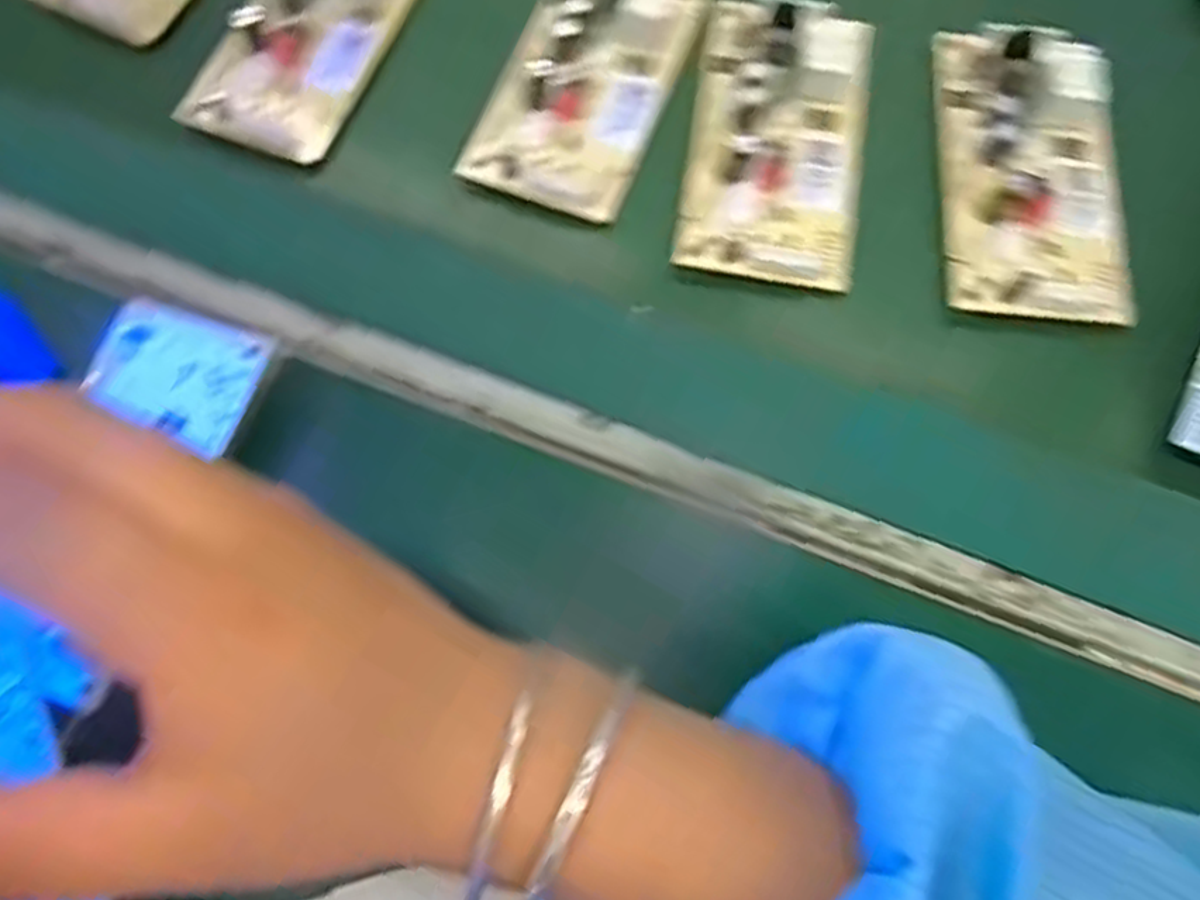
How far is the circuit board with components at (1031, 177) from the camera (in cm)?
32.6
